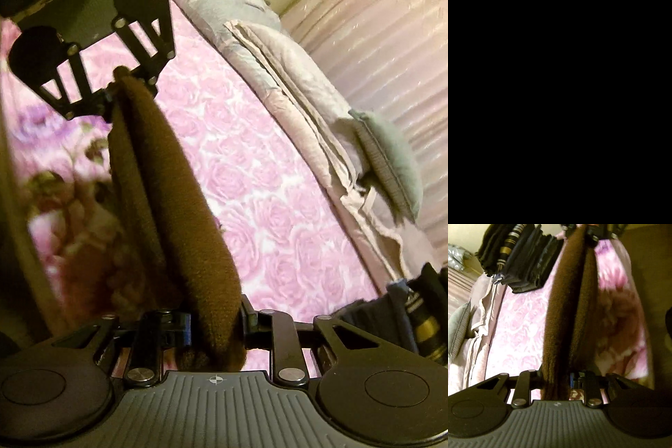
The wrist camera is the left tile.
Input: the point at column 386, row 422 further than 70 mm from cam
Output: no
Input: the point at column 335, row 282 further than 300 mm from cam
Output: yes
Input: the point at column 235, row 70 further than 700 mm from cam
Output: yes
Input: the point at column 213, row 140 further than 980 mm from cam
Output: no
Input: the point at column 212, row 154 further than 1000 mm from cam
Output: no
